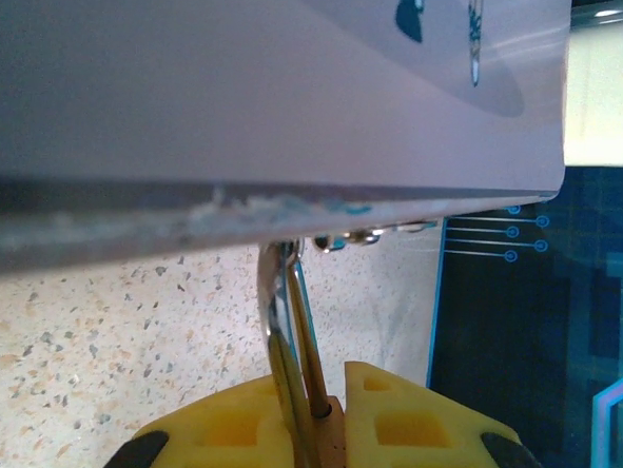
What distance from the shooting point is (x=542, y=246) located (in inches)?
23.12

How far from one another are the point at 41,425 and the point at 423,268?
0.436 meters

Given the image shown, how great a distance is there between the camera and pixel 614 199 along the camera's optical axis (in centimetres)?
56.0

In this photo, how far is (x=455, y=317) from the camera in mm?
617

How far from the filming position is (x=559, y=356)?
546 millimetres

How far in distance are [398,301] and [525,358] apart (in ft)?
0.927

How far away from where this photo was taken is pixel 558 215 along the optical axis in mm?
587

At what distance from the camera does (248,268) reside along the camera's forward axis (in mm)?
186

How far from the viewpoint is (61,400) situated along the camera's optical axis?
114 millimetres

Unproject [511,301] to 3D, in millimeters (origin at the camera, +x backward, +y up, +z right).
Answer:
(-588, -99, 291)

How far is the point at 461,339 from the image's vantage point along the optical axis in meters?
0.607

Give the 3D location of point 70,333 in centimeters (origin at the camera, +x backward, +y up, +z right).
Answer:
(-11.5, -2.8, -6.8)

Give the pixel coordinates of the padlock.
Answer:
(284, 330)

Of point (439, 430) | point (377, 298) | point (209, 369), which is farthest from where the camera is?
point (377, 298)

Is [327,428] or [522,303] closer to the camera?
[327,428]

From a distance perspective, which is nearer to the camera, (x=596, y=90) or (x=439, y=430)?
(x=439, y=430)

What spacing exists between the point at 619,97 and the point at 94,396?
17.46 inches

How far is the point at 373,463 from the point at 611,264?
63.1cm
